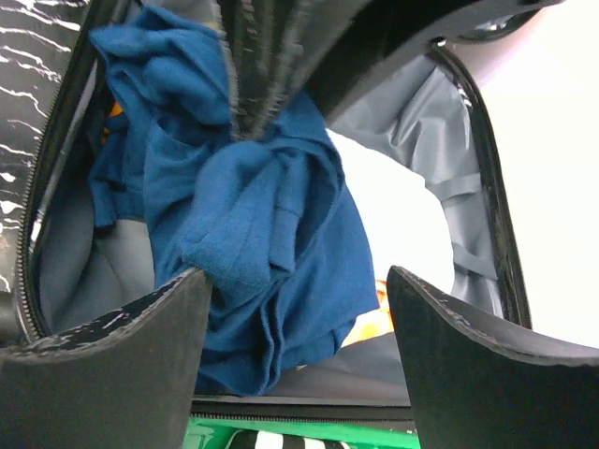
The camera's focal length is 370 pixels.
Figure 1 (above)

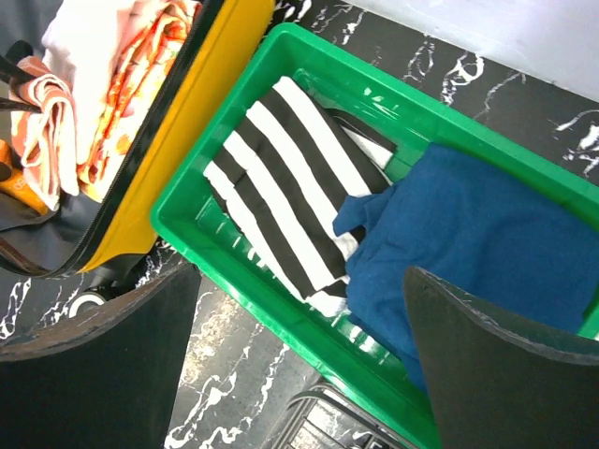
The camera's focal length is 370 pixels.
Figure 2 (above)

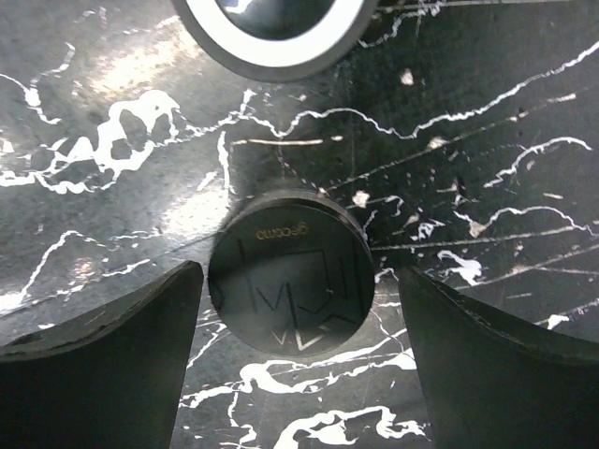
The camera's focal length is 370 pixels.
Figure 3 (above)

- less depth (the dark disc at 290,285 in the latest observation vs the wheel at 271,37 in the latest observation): the wheel
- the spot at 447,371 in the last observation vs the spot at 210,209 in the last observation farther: the spot at 210,209 in the last observation
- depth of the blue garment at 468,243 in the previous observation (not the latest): 11.4 in
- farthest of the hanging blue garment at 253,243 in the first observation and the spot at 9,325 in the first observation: the spot at 9,325 in the first observation
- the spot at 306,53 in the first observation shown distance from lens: 4.8 in
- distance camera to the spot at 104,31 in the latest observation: 5.5 in
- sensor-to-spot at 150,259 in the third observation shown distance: 6.5 in
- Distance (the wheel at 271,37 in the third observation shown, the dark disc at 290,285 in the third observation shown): 3.2 in
